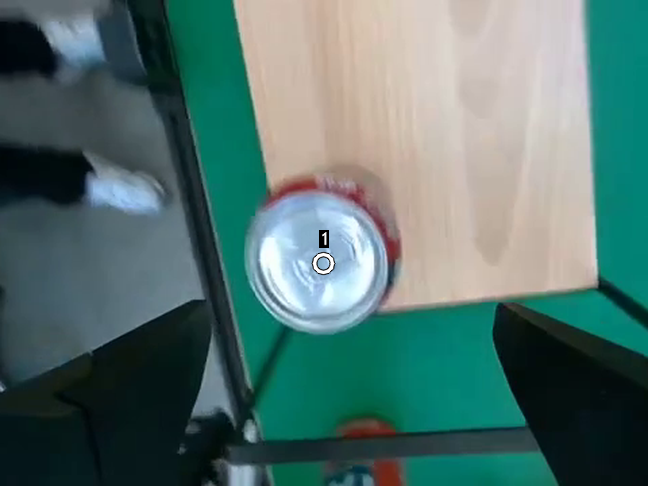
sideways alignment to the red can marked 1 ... Left 6 mm.
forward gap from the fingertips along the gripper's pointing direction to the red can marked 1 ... 60 mm.
